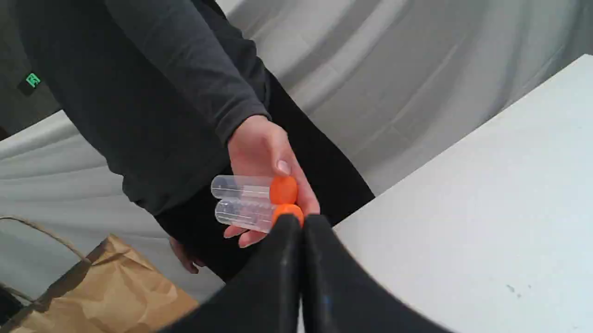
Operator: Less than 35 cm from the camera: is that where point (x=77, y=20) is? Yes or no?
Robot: no
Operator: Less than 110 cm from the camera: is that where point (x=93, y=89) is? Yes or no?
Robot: yes
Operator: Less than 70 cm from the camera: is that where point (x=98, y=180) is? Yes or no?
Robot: no
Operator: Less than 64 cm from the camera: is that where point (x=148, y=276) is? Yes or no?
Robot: yes
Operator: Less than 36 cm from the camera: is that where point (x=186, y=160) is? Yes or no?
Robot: no
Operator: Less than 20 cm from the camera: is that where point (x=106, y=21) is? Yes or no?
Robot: no
